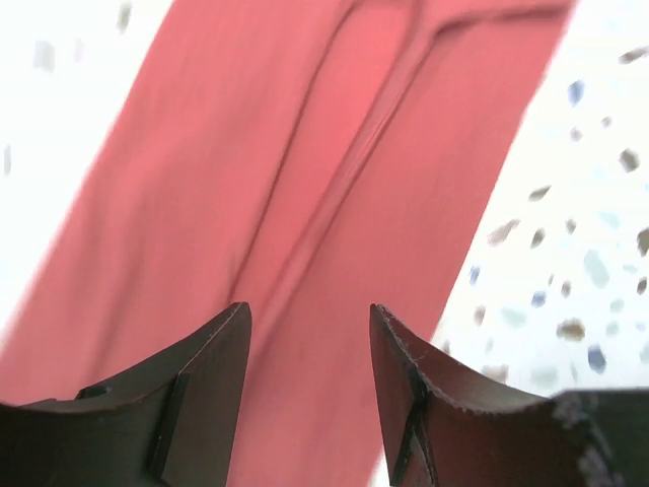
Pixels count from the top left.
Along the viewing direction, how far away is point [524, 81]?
275 mm
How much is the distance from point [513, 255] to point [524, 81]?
122 mm
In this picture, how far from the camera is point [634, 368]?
267 mm
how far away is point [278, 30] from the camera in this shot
272 mm
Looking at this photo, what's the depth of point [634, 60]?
279 mm
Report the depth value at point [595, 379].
266 mm
